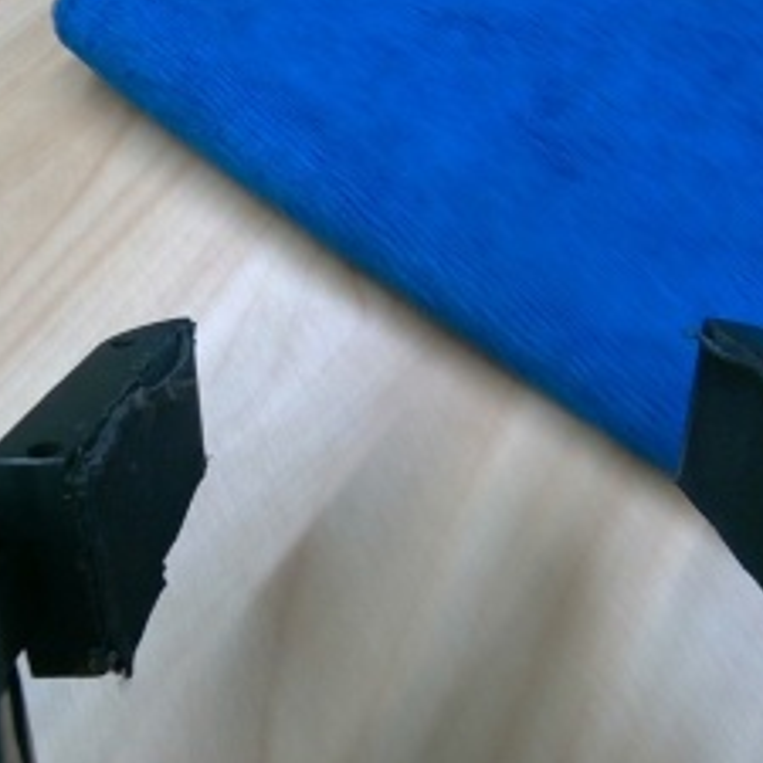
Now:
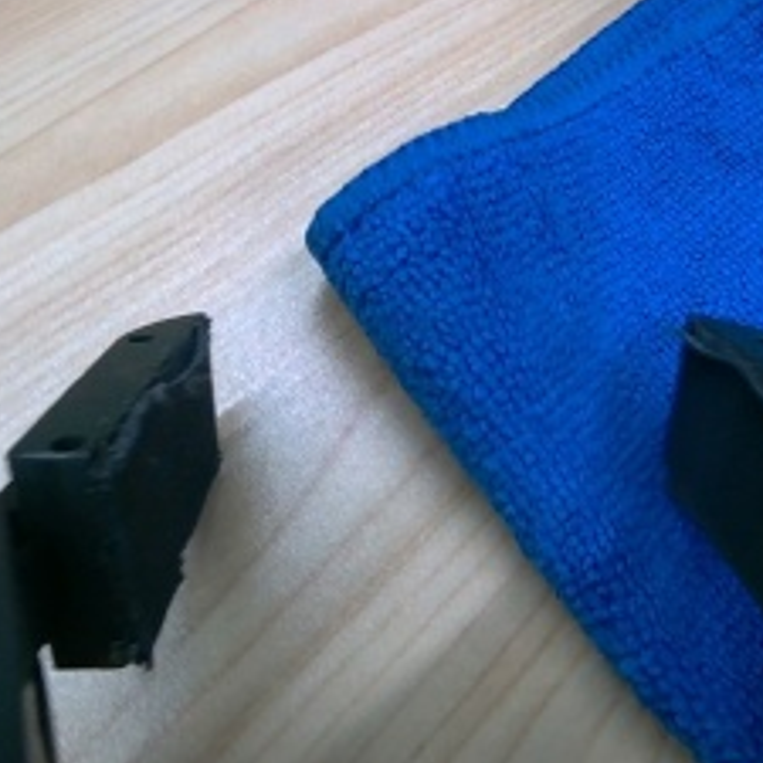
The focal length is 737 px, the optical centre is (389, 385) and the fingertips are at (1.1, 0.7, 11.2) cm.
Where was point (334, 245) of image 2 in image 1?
[70, 11]
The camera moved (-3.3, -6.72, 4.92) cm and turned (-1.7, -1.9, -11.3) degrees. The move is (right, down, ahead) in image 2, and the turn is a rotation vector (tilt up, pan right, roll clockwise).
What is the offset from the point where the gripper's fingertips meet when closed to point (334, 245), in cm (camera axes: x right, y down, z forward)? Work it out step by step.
Match in image 1: (70, 11)
Lens distortion: small
With the camera's turn undone = (70, 11) rotated by (1.7, 1.9, 11.3) degrees = (175, -66)
Shift in y = -66 - 245 = -311 px
Pixels from centre = -66 - 385 = -451 px
Depth = (focal length * move down - pixels from centre * move ahead) / shift = (737 * (-6.72) - (-451) * 4.92) / (-311) = (-4952.64 - (-2218.92)) / (-311) = -2733.72 / (-311) = 8.8 cm
Right of the camera = (x - centre x) * depth / focal length = (334 - 389) * 8.8 / 737 = -0.7 cm
Down from the camera = (y - centre y) * depth / focal length = (245 - 385) * 8.8 / 737 = -1.7 cm
Offset = (right, down, depth) - fingertips = (-0.7, -1.7, 8.8) - (1.1, 0.7, 11.2) = (-1.8, -2.4, -2.4) cm
Between the fingers? no
